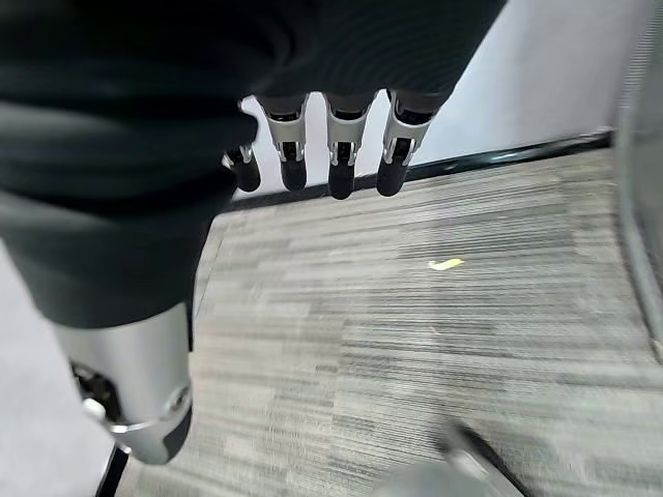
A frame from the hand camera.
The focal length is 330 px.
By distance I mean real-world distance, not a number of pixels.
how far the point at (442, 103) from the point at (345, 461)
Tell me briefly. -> roughly 66.0 cm
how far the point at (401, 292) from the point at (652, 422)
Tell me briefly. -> roughly 42.8 cm
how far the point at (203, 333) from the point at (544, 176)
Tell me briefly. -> roughly 91.9 cm
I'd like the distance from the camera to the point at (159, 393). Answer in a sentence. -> It's about 7.7 cm away.
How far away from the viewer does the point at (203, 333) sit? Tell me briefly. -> Maybe 92.4 cm.
